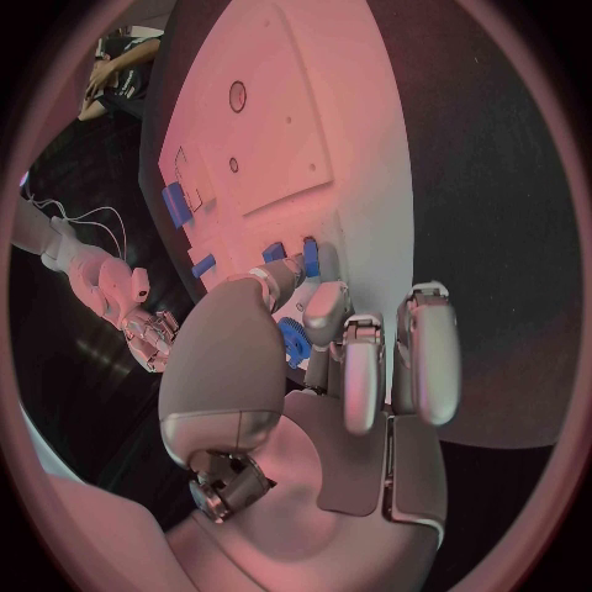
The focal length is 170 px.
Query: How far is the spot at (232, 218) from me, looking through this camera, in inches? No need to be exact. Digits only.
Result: 7
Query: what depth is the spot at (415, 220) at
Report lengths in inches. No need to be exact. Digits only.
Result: 4
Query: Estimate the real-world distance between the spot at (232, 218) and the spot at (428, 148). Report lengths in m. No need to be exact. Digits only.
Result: 0.20
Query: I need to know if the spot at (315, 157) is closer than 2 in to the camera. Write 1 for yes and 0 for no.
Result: 0
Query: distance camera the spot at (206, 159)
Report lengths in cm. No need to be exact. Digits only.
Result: 16
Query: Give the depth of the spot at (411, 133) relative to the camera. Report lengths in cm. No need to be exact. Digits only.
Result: 6
